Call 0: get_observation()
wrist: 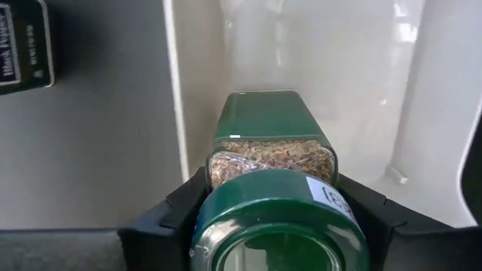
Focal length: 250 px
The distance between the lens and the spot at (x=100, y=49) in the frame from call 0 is 0.18 m.
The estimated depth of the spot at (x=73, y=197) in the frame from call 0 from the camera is 0.23 m.
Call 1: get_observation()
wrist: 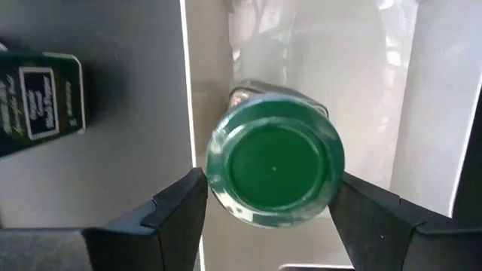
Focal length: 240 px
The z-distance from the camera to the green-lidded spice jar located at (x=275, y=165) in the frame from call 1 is 0.08 m.
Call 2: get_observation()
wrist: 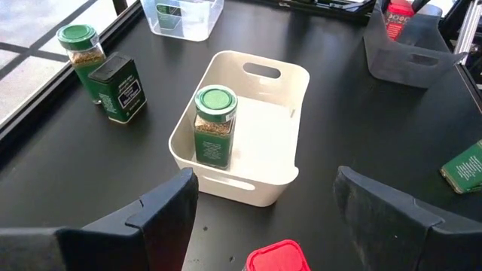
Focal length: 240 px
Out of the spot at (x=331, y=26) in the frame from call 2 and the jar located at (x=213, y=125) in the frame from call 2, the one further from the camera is the spot at (x=331, y=26) in the frame from call 2.
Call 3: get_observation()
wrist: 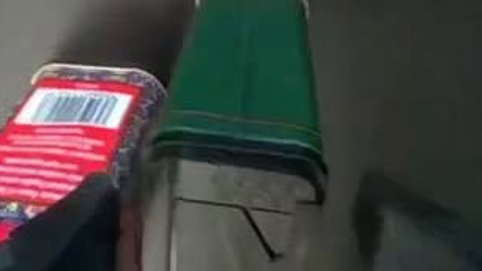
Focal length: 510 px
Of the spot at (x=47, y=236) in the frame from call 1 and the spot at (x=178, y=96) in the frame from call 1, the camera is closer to the spot at (x=47, y=236) in the frame from call 1.
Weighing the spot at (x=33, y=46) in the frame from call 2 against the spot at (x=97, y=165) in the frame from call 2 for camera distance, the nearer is the spot at (x=97, y=165) in the frame from call 2.
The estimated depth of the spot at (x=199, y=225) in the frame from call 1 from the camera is 0.09 m.
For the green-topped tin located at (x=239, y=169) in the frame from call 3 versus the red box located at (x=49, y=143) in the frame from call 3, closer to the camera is the green-topped tin.
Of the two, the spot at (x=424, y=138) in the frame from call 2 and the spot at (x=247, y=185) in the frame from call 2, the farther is the spot at (x=424, y=138) in the frame from call 2.
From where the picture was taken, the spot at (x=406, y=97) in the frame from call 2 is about 0.46 m away.
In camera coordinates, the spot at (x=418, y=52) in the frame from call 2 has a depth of 0.43 m.
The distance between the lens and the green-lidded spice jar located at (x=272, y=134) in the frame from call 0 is 0.09 m.
